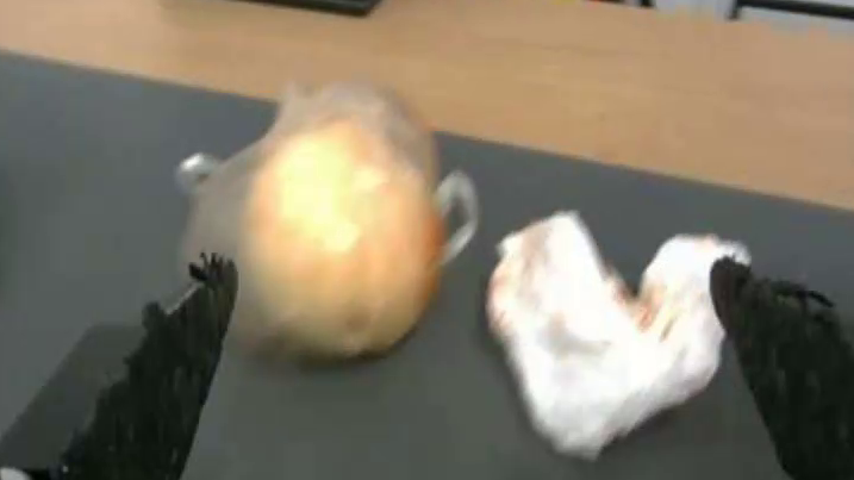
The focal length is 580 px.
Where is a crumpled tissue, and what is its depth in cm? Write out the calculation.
Pixel: (600, 340)
Edges: (488, 319), (721, 359)
Apparent span = √((721 - 488)² + (359 - 319)²) = 236 px
Physical span ≈ 7.4 cm
Distance = focal length · physical span / apparent span = 580 · 7.4 / 236 = 18.2 cm
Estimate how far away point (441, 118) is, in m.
0.335
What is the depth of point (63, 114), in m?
0.306
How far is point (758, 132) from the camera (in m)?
0.337
